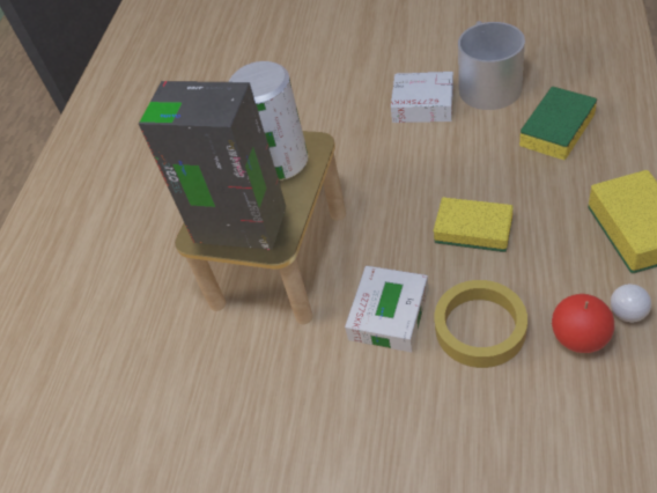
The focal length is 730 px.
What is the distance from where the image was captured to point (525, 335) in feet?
2.602

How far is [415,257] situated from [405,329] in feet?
0.404

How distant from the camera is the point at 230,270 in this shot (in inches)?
36.38

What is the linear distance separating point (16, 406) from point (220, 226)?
33.6 cm

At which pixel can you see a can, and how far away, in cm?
[277, 115], 75.6 cm

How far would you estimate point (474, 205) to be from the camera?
89.6 centimetres

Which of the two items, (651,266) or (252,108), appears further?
(651,266)

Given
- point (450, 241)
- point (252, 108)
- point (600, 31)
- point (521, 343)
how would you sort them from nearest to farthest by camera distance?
point (252, 108) → point (521, 343) → point (450, 241) → point (600, 31)

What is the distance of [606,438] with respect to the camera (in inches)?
28.45

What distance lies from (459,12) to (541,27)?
13.5cm

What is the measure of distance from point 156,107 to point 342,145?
16.10 inches

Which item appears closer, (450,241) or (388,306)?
(388,306)

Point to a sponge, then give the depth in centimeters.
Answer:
[473,225], 87.8 centimeters

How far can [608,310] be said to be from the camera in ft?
2.476

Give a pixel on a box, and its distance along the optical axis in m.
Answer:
[388,308], 0.818 m

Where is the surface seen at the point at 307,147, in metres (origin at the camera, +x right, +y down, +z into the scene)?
(-0.025, -0.116, 0.857)

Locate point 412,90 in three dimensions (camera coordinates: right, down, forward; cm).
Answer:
(11.9, -22.0, 103.8)

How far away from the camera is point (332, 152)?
84.9cm

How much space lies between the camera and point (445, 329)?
797mm

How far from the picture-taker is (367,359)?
81.6cm
